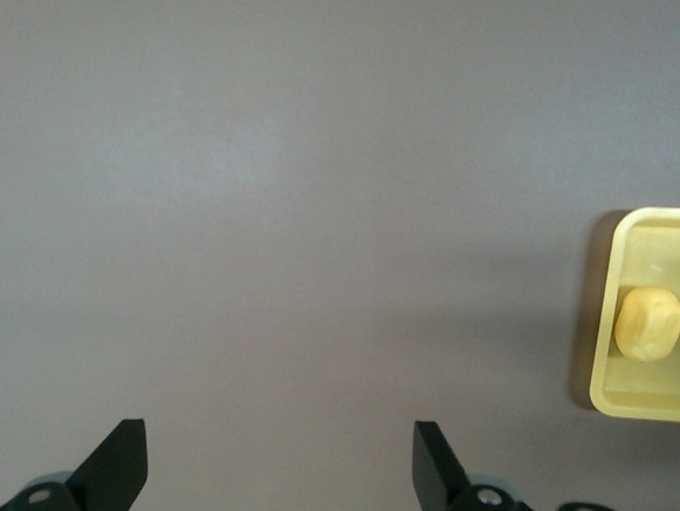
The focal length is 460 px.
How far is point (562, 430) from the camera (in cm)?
60.7
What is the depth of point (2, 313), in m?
0.678
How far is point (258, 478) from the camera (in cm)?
67.2
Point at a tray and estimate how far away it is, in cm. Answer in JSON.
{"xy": [604, 346], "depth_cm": 56.7}
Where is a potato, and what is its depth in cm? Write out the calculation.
Pixel: (645, 322)
Edges: (646, 286), (646, 361)
Size in the image = 361 - 286 = 75 px
True size ≈ 9.1 cm
Depth = focal length * true size / size in the image = 460 * 9.1 / 75 = 55.8 cm
